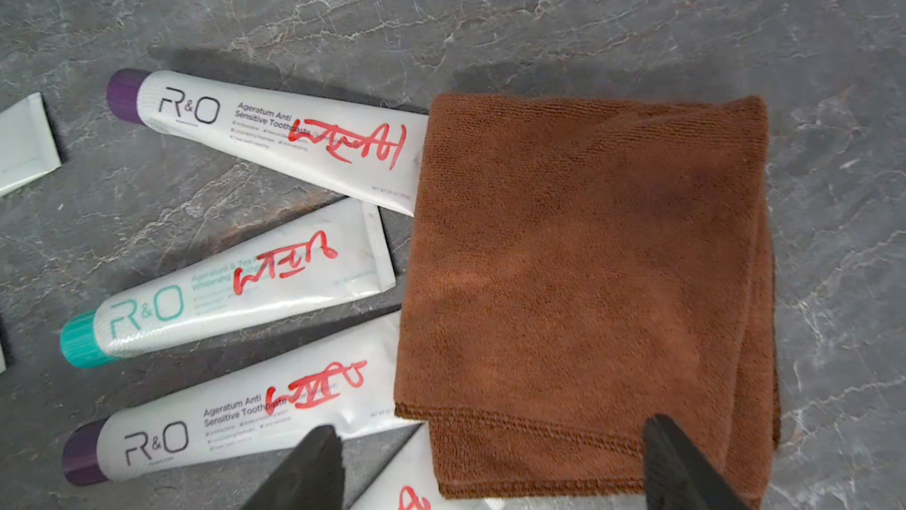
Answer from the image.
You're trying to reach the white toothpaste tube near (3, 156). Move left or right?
It's left for the white toothpaste tube near (3, 156).
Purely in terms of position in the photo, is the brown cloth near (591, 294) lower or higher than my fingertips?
The brown cloth near (591, 294) is higher in the photo.
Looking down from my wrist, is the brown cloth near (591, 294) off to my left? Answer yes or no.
No
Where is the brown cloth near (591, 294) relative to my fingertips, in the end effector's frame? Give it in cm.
Move the gripper 4.2 centimetres right, 2.8 centimetres down and 9.5 centimetres forward.
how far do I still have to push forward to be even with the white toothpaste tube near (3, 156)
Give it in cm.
17.8 centimetres more.
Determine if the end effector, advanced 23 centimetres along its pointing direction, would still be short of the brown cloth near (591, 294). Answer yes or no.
No
